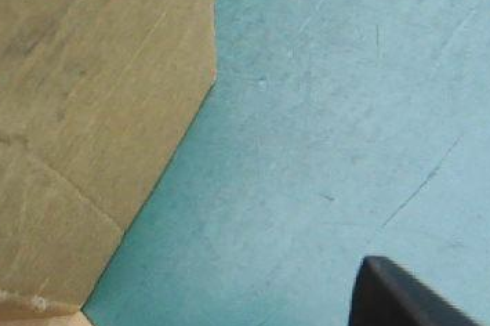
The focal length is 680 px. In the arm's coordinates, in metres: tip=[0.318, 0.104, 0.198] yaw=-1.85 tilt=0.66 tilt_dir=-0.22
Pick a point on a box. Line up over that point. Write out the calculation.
Box: pixel (11, 60)
Where the gripper would land: (168, 320)
Error right in the picture ≈ -0.025 m
Error up in the picture ≈ 0.039 m
Picture right, in the arm's axes = (cos(yaw), sin(yaw)) = (cos(-1.85), sin(-1.85)) = (-0.276, -0.961)
Picture up, in the arm's axes = (-sin(yaw), cos(yaw)) = (0.961, -0.276)
Move = error right × picture right + error up × picture up = -0.025 × (-0.276, -0.961) + 0.039 × (0.961, -0.276) = (0.044, 0.013) m
Target = tip + move = (0.318, 0.104) + (0.044, 0.013) = (0.362, 0.117) m
Length of the move = √(0.044² + 0.013²) = 0.046 m
Lined up before the move (within 0.02 m)? 0.046 ≥ 0.02, so no
